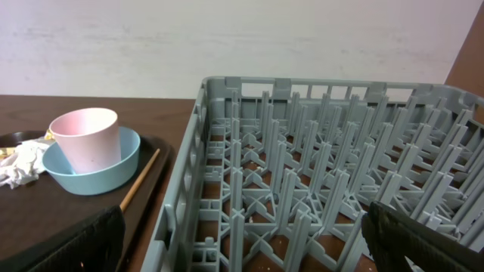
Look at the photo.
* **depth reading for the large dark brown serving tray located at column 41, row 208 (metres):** 0.29
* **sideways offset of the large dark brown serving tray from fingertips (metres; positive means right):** -0.24
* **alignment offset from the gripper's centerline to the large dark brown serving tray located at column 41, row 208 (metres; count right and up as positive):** (-0.24, -0.13)
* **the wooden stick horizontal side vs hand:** left
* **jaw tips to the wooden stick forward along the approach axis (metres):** 0.17
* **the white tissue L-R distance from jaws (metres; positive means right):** -0.30
